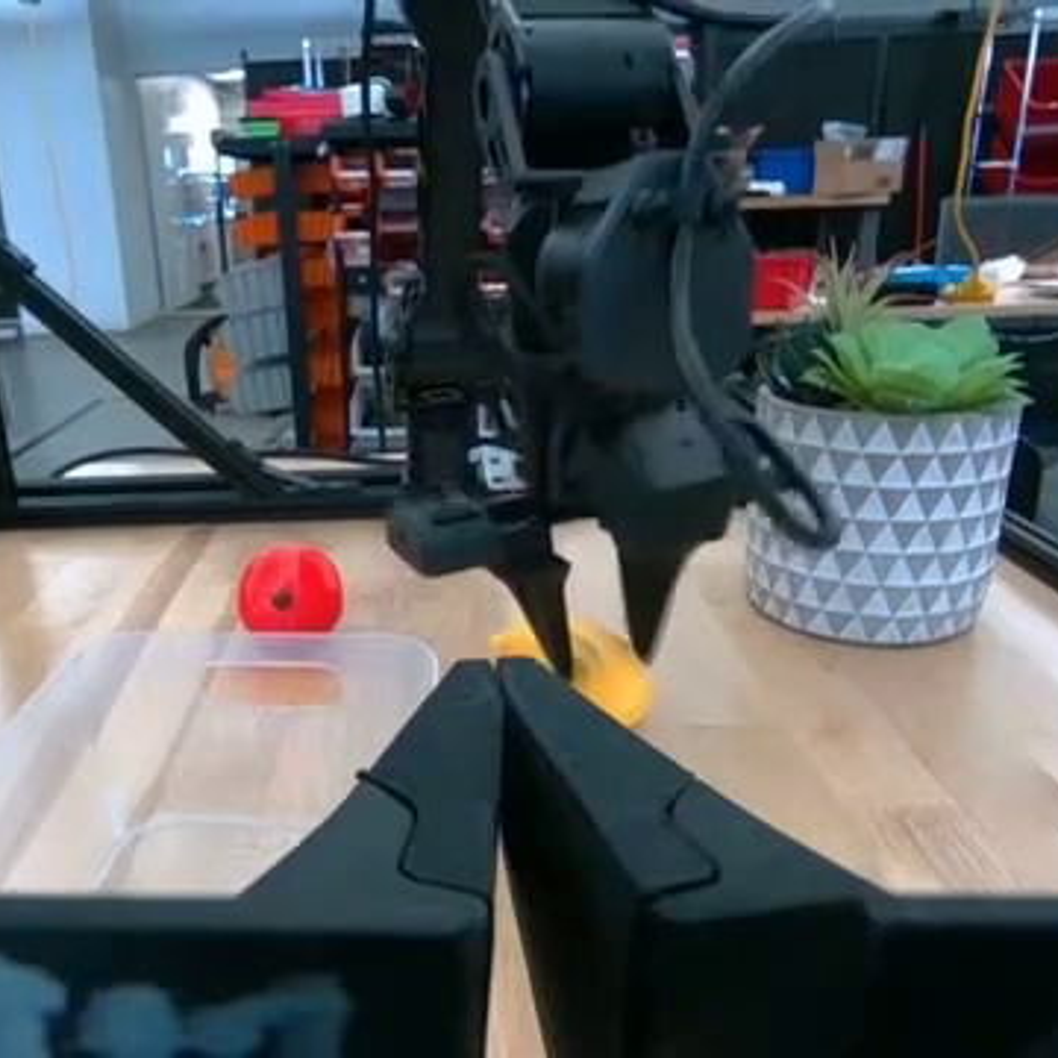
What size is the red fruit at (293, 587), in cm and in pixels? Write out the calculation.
Physical size: about 5.7 cm
Endpoints: (239, 587), (342, 587)
Size in the image = 342 - 239 = 103 px
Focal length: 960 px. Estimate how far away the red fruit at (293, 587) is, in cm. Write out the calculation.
Depth = focal length * physical size / size in the image = 960 * 5.7 / 103 = 53.1 cm
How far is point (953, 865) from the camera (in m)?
0.35
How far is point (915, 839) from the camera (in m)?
0.36
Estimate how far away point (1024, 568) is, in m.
0.59
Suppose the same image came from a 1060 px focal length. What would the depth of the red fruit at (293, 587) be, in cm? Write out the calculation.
Depth = focal length * physical size / size in the image = 1060 * 5.7 / 103 = 58.7 cm
